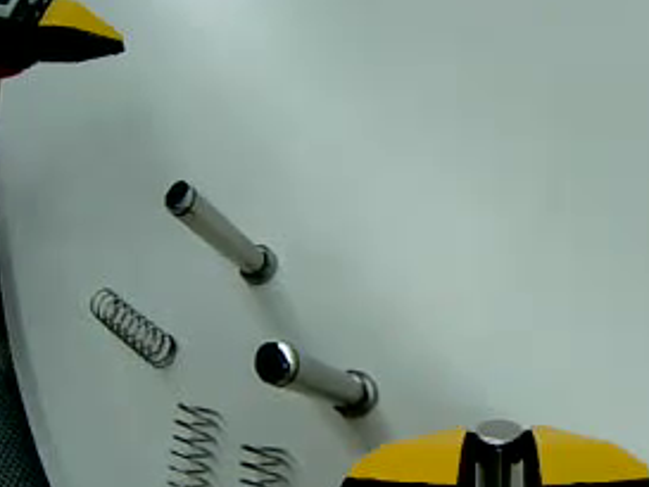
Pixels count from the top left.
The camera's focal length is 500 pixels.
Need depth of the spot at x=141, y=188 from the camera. About 10.4 in
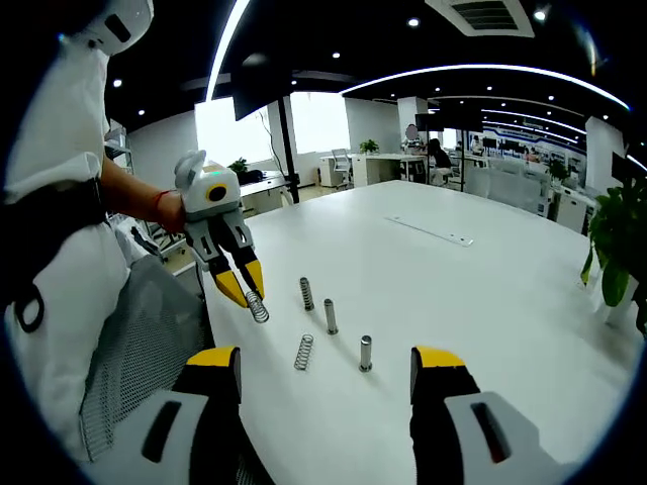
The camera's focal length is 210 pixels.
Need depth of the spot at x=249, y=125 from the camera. About 152.5 in
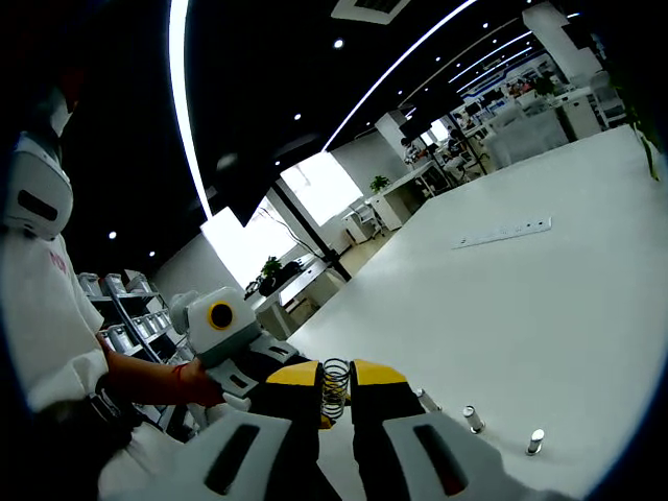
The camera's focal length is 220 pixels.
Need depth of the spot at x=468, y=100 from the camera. About 188.5 in
